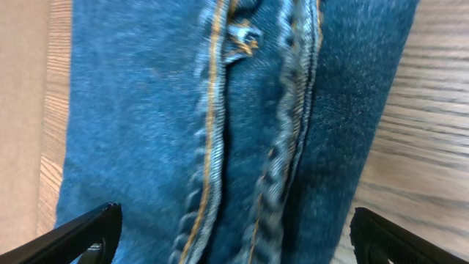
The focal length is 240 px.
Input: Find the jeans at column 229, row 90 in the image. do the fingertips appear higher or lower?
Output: lower
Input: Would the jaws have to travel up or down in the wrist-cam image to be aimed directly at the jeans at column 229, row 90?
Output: up
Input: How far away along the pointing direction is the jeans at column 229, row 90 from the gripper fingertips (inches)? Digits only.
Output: 3.6
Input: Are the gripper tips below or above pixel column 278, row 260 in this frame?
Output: above
